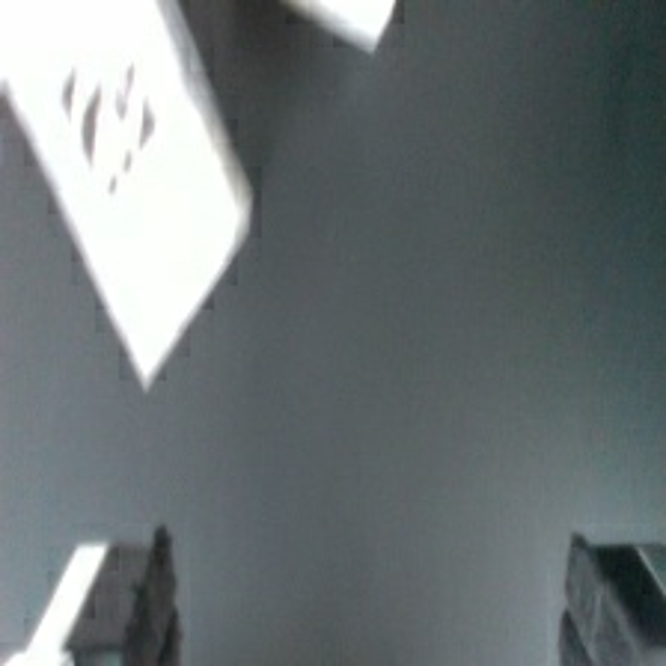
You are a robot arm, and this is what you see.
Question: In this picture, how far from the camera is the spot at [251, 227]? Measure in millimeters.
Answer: 150 mm

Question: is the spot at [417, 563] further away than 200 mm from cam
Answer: No

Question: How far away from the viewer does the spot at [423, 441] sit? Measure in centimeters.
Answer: 16 cm

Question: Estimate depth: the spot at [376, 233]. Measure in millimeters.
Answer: 152 mm

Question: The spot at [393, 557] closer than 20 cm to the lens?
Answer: Yes

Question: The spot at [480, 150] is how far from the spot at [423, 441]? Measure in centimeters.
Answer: 6 cm

